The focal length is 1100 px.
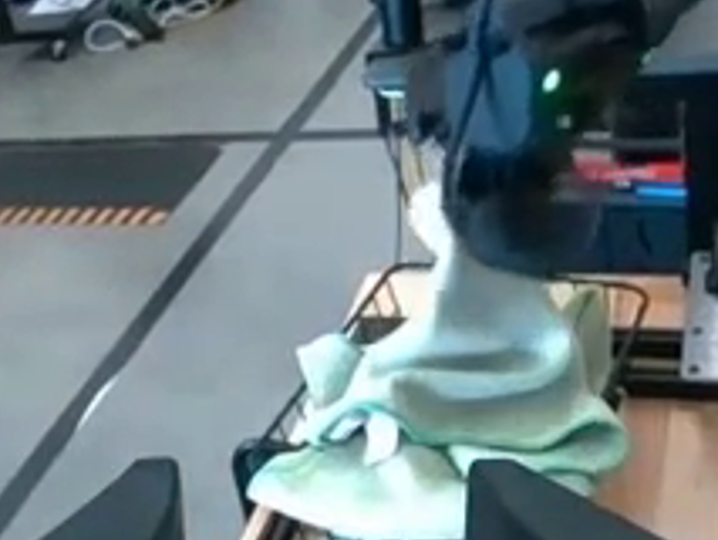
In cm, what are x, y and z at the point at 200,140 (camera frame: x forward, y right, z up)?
(369.5, -54.8, 43.8)

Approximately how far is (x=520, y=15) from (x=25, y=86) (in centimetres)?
417.3

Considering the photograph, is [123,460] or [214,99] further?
[214,99]

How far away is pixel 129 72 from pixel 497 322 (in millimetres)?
3815

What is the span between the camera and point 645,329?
1.019 metres

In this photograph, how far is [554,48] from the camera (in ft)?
1.870

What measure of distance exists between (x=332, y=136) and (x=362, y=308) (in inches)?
98.83

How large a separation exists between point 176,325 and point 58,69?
2.169 m

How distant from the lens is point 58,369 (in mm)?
2670

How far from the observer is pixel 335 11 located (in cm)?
454.5

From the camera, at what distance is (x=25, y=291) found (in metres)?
3.007

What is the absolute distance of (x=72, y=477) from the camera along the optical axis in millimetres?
2298

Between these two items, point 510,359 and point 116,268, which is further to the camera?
point 116,268

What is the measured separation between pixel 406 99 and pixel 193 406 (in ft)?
4.288

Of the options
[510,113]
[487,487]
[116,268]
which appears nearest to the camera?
[487,487]

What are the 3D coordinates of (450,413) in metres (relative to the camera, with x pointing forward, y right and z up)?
(0.737, 0.058, -0.096)

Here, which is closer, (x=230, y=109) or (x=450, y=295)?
(x=450, y=295)

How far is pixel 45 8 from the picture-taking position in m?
4.869

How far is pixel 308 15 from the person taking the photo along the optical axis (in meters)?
4.557

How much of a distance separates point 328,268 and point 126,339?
0.554 m

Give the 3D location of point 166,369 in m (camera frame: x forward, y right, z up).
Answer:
(2.596, -0.469, -0.240)

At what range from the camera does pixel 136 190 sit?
11.298 feet

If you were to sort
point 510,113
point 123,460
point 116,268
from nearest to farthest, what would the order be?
1. point 510,113
2. point 123,460
3. point 116,268
